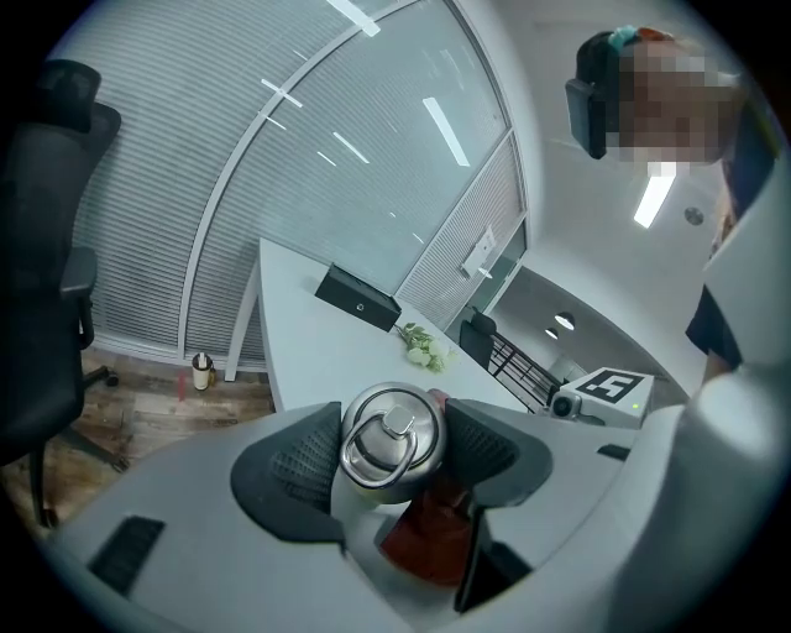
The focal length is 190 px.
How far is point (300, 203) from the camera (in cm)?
64.6
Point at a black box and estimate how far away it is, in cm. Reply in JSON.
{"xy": [341, 288], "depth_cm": 48.5}
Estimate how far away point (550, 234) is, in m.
2.35
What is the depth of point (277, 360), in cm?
22.1
